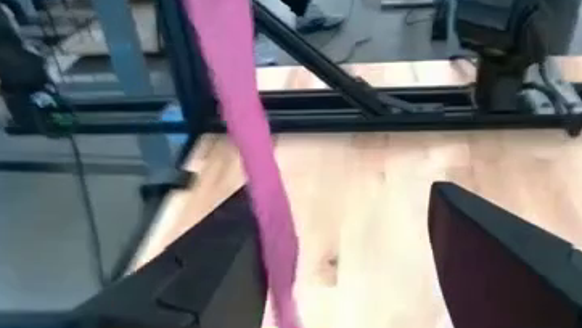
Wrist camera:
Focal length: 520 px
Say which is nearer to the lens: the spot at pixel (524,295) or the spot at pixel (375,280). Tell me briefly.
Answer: The spot at pixel (524,295), I think.
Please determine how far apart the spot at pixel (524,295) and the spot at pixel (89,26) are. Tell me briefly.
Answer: Close to 208.9 centimetres.
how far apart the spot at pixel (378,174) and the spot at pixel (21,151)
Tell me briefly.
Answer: They're about 206.5 centimetres apart.
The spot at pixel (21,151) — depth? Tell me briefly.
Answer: I'd estimate 221.1 centimetres.
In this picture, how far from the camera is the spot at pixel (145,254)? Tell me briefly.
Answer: It's about 50.0 centimetres away.
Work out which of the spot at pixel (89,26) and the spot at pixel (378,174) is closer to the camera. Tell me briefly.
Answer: It looks like the spot at pixel (378,174) is nearer.
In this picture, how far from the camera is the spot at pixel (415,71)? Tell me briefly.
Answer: About 72.0 centimetres.
